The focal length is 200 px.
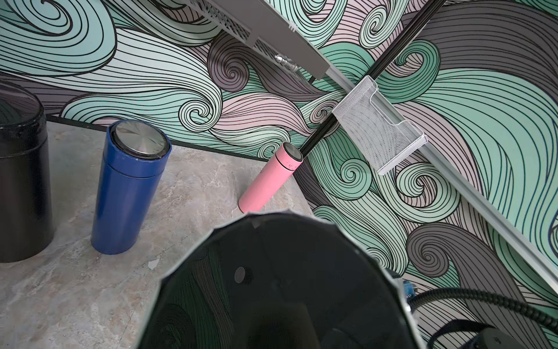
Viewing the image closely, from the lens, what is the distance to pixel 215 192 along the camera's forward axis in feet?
1.782

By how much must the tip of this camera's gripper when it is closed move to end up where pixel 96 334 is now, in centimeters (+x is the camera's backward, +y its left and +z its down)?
(-17.0, 24.4, 14.9)

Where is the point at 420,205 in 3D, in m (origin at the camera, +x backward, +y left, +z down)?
(-0.597, -0.445, 0.079)

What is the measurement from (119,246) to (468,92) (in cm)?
87.1

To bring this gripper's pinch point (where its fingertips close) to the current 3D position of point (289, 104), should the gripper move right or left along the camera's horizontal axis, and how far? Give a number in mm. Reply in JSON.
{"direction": "right", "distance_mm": 50}

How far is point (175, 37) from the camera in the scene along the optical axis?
1.380 feet

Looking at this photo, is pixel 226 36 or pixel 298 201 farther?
pixel 298 201

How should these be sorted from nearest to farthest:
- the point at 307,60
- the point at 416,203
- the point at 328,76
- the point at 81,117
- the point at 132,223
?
1. the point at 132,223
2. the point at 307,60
3. the point at 81,117
4. the point at 416,203
5. the point at 328,76

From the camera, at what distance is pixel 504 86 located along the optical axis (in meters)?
0.487

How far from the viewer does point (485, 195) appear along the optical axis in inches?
19.74

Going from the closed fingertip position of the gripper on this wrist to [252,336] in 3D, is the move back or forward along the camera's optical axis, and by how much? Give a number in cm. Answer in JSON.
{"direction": "back", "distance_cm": 3.1}

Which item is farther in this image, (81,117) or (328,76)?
(328,76)

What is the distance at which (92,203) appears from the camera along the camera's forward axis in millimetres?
356

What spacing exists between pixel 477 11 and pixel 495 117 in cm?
27.8

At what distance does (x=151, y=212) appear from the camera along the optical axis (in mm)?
409

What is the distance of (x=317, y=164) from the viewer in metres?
0.854

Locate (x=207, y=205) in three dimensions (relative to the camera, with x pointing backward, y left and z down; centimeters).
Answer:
(-50.0, 17.4, 6.6)

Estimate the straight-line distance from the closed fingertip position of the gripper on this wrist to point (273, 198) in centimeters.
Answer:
58.9

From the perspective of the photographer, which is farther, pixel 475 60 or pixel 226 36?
pixel 475 60

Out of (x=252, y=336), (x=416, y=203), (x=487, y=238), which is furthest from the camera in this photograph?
(x=416, y=203)

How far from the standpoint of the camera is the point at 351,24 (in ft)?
1.816

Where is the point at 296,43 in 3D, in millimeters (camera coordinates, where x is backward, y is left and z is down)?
(-367, -41, -236)

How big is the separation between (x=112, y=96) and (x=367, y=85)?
27.91 inches

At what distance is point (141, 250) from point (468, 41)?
0.926 meters

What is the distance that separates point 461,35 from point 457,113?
0.205 metres

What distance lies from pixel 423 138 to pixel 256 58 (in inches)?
20.04

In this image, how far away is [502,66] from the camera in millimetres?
491
